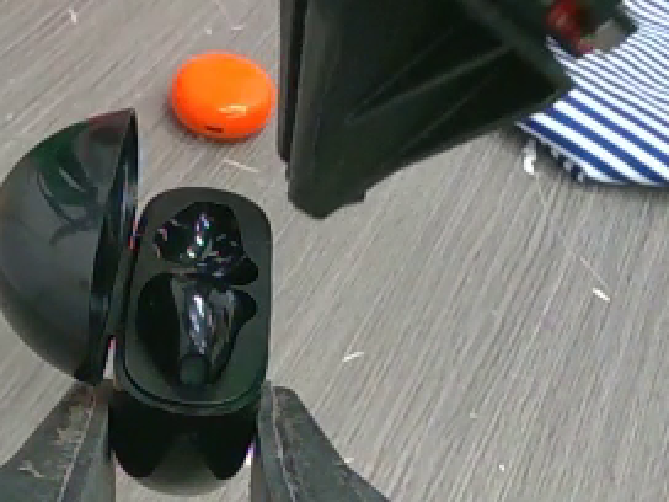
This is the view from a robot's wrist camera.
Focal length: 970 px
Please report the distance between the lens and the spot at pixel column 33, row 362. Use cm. 35.1 cm.
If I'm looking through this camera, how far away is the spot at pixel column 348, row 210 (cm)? 44.6 cm.
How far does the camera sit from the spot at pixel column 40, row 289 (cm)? 11.4 cm.
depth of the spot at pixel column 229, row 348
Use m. 0.121 m.
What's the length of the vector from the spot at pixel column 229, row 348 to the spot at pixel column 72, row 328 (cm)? 2.0 cm.
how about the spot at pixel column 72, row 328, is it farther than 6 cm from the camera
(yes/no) Yes.
